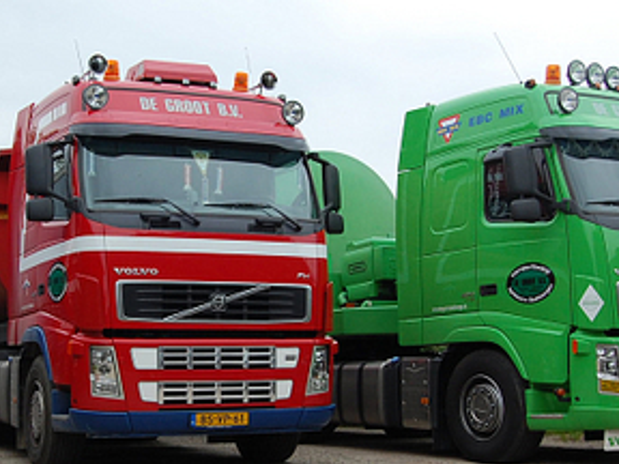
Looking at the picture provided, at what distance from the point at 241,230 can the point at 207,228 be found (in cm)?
34

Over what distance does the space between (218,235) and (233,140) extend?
1.04 metres

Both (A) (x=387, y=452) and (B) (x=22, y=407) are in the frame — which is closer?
(B) (x=22, y=407)

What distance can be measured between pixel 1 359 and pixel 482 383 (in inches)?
215

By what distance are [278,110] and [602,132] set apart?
3.16 meters

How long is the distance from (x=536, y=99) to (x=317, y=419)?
3879mm

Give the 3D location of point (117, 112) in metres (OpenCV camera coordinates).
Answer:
(-1.79, -1.11, 10.40)

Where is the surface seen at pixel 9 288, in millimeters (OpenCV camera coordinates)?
(-3330, 627, 12246)

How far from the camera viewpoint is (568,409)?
10898 millimetres

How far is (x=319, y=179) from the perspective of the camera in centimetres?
1157

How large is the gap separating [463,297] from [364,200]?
3.48 meters

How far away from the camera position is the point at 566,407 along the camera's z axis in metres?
10.9

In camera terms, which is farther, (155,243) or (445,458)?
(445,458)

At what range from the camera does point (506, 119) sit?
11959mm

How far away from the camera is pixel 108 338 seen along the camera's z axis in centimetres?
987

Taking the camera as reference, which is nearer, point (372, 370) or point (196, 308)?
point (196, 308)

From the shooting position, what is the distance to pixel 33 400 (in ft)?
36.3

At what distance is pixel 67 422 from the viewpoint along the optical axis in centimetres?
997

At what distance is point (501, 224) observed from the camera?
1175 centimetres

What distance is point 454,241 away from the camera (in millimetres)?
12328

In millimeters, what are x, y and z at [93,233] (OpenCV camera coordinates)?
(-1918, 5, 9895)
